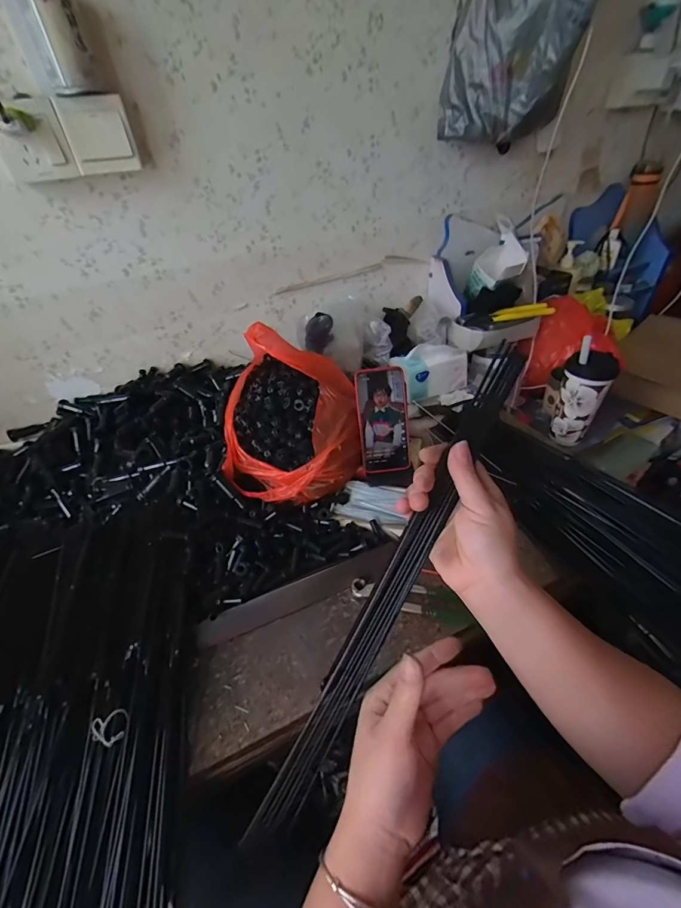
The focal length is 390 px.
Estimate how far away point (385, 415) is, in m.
0.612
